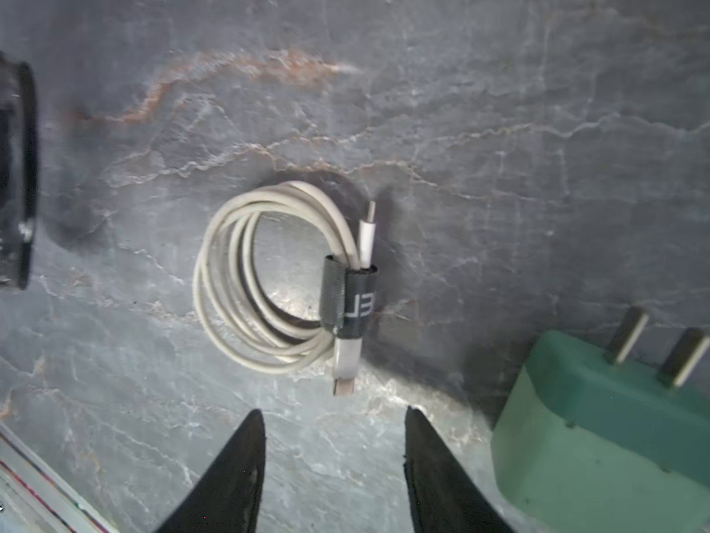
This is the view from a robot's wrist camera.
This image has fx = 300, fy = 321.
Estimate the depth separation of the point at x=69, y=433 relative to the mint-green charger block seen at x=619, y=439. No need to be exact. Tell me briefly.
Around 116 millimeters deeper.

